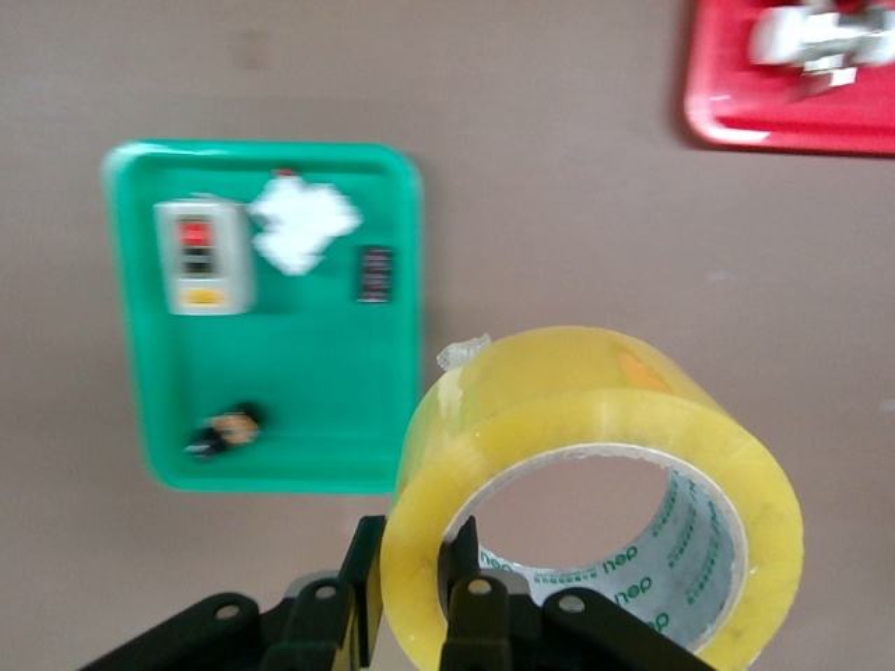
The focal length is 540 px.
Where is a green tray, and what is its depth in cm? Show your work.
Position in the image: (325, 359)
Edge pixels: (262, 143), (262, 491)
Span in pixels = 491 - 143 = 348 px
Physical span ≈ 33.3 cm
Distance = focal length × physical span / span in pixels = 540 × 33.3 / 348 = 51.7 cm
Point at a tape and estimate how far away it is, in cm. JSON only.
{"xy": [709, 573], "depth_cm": 15.8}
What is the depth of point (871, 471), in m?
0.58
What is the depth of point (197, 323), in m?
0.52
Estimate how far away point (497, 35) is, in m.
0.46
